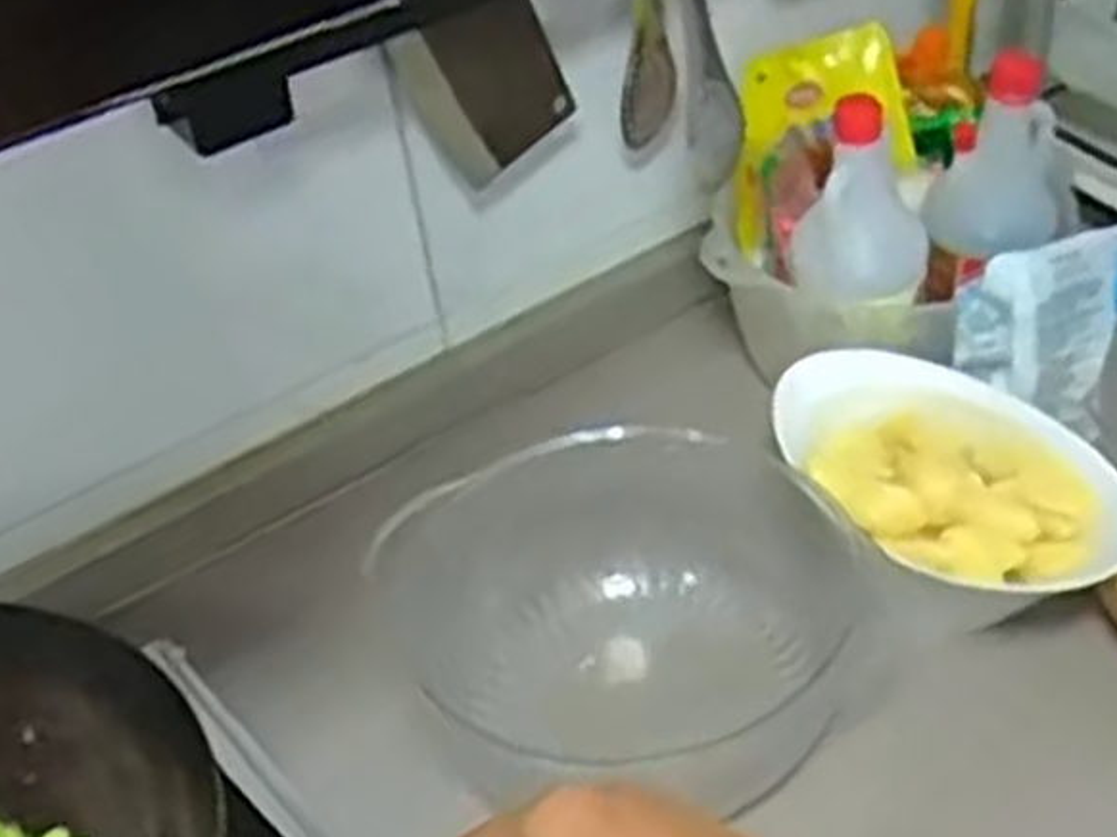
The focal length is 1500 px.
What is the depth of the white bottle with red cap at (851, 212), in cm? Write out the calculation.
Edge pixels: (873, 97), (808, 296)
Real size ≈ 12.6 cm
Apparent size = √((873 − 808)² + (296 − 97)²) = 209 px
Distance from the camera = focal length × real size / apparent size = 1500 × 12.6 / 209 = 90.4 cm
